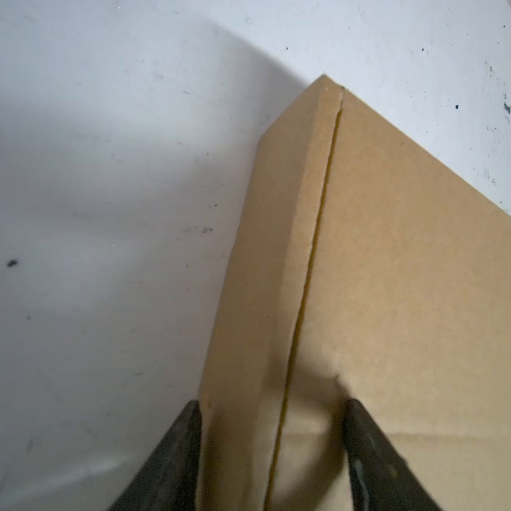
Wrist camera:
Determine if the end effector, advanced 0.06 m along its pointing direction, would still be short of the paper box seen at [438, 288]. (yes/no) No.
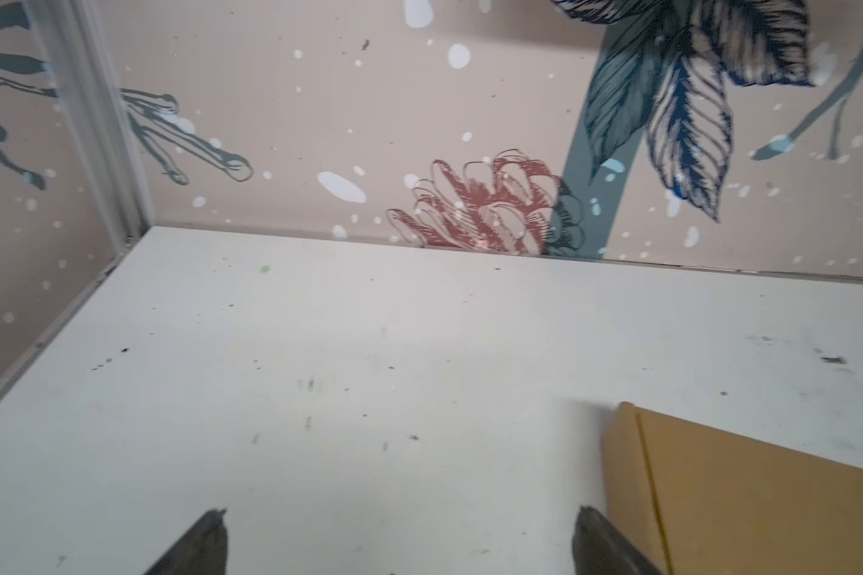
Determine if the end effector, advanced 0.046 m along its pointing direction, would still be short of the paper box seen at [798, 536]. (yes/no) Yes.
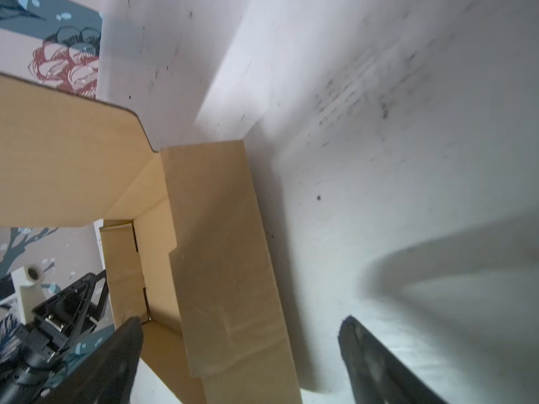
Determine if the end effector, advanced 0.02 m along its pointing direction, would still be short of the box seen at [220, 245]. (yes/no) Yes.
